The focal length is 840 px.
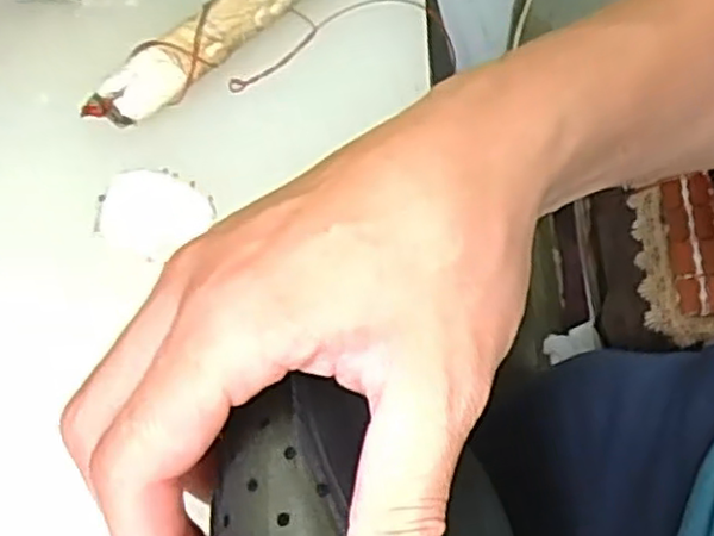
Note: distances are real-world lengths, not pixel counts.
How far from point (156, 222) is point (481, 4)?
24.7cm

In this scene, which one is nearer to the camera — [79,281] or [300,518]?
[300,518]

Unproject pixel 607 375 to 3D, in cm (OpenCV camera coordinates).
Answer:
(15.8, 6.8, 51.2)

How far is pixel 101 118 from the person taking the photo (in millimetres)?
388

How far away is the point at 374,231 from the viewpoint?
0.206 meters

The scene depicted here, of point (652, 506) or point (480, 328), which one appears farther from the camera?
point (652, 506)

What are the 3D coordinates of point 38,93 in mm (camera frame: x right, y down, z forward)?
(-146, -80, 409)

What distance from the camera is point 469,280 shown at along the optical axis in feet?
0.685

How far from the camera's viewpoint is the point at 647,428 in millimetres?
464

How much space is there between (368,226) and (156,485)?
0.265ft

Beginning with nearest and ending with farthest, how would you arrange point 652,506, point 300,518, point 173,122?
point 300,518 → point 173,122 → point 652,506

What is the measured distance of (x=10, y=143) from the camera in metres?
0.400

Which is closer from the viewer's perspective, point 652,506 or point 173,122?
point 173,122

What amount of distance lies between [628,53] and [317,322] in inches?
5.19

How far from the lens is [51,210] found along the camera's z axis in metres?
0.397

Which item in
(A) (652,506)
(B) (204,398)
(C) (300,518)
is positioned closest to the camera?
(B) (204,398)

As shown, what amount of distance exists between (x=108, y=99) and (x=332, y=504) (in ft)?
0.783

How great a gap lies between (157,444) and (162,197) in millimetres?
182

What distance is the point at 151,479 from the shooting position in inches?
8.06

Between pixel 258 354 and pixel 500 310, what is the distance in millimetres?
62

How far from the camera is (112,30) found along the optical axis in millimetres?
427

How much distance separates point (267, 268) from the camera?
0.203 meters

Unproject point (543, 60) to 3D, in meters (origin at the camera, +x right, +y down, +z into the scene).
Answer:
(0.055, -0.061, 0.245)
